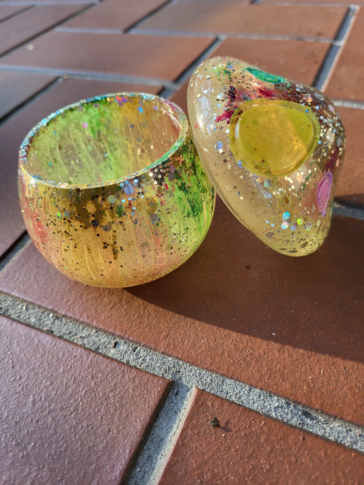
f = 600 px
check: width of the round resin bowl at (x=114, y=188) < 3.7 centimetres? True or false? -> False
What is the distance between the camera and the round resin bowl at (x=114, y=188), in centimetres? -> That's 23.1 centimetres.
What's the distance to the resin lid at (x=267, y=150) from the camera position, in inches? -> Roughly 9.6 inches from the viewpoint.
